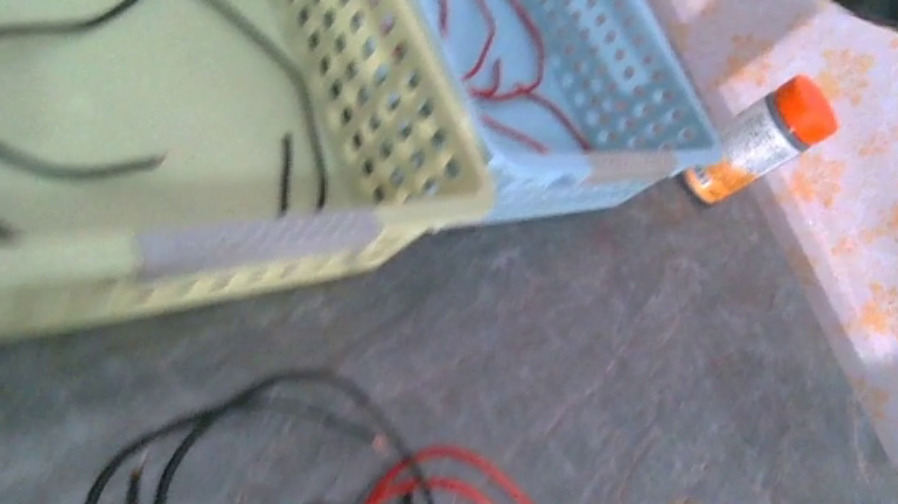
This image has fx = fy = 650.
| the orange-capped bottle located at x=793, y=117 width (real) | 2 inches |
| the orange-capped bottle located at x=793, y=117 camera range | 18 inches |
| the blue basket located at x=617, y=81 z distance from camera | 17 inches |
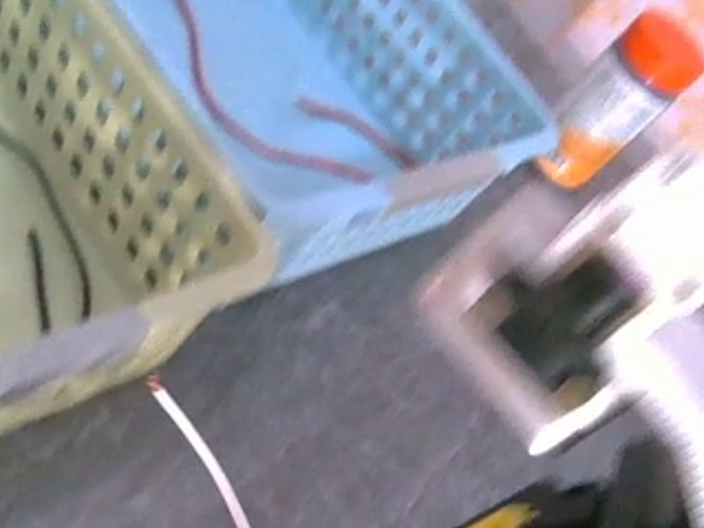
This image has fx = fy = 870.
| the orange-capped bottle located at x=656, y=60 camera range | 20 inches |
